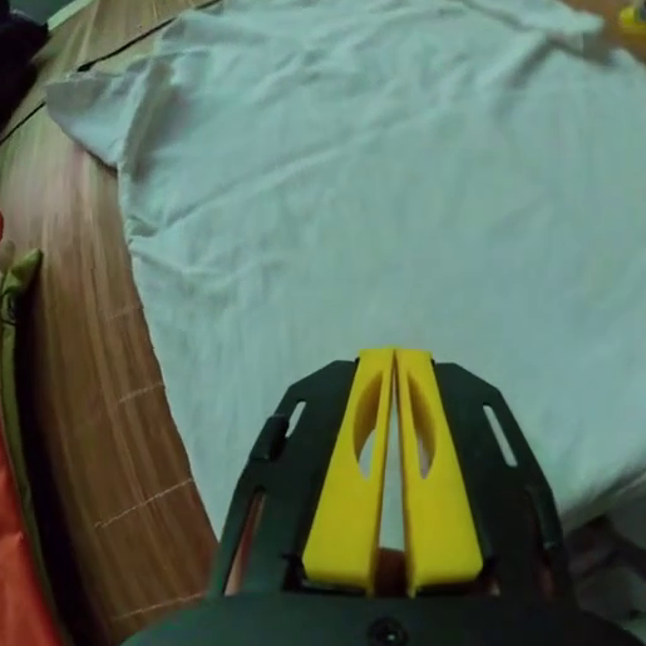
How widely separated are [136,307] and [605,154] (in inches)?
18.72

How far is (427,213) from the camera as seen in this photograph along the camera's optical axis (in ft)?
0.91

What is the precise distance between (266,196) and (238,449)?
0.701 ft

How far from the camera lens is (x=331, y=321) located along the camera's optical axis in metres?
0.26

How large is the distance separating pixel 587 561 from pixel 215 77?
3.642 feet

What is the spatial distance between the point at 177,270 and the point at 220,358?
0.310 ft

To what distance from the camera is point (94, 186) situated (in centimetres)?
37.0

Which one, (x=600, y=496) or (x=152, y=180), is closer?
(x=600, y=496)

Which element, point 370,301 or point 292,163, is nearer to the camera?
point 370,301

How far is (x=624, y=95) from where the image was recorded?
0.955 feet

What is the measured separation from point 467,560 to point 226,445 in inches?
8.48

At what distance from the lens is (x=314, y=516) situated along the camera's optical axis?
0.219 feet

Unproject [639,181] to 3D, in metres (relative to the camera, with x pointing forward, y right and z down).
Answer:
(0.249, 0.308, -0.156)

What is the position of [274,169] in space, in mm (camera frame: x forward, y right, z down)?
(321, -49, -143)

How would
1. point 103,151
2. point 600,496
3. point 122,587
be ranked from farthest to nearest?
1. point 103,151
2. point 122,587
3. point 600,496

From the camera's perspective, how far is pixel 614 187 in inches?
9.94

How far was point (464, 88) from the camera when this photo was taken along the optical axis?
12.57 inches

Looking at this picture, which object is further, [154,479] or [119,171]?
[119,171]

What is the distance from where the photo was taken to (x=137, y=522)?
0.24m

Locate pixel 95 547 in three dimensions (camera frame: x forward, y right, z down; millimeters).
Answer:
(238, -208, 184)

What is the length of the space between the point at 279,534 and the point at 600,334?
10.46 inches

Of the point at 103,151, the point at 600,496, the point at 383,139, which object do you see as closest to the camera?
the point at 600,496

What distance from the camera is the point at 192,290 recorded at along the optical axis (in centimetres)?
29.3
